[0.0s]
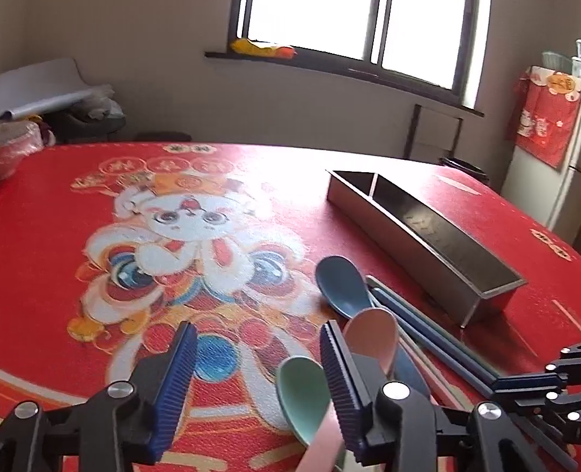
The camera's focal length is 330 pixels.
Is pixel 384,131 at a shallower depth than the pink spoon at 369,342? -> no
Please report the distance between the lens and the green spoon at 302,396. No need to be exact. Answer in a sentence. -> The camera sees the green spoon at 302,396 at a depth of 16 centimetres.
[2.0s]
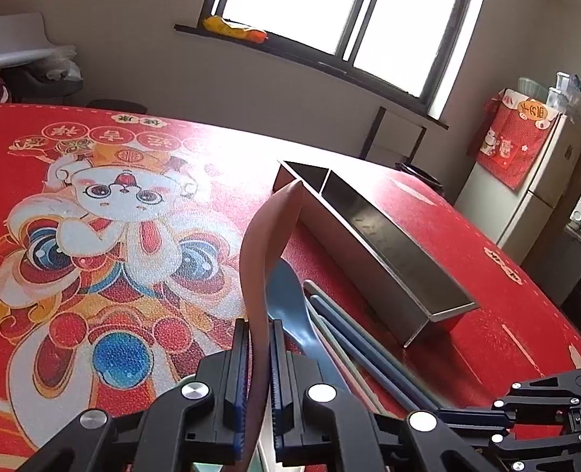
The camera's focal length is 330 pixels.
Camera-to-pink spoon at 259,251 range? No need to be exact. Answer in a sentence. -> The camera sees the pink spoon at 259,251 at a depth of 12 centimetres.
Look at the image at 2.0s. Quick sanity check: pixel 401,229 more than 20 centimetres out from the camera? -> yes
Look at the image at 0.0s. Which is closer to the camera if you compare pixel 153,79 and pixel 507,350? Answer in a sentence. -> In the depth comparison of pixel 153,79 and pixel 507,350, the closer one is pixel 507,350.
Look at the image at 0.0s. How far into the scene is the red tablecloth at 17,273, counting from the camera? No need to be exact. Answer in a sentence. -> Relative to the camera, the red tablecloth at 17,273 sits at a depth of 21 centimetres.
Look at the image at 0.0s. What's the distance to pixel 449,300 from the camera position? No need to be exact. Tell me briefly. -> The camera is separated from pixel 449,300 by 27 centimetres.
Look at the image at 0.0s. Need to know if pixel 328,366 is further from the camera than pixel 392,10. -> no
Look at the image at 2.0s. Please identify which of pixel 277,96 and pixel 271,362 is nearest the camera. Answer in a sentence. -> In the comparison between pixel 277,96 and pixel 271,362, the closer to the camera is pixel 271,362.
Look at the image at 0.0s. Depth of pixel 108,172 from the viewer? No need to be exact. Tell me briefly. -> Pixel 108,172 sits 43 centimetres from the camera.
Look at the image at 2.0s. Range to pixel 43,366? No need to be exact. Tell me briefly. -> The camera sees pixel 43,366 at a depth of 13 centimetres.
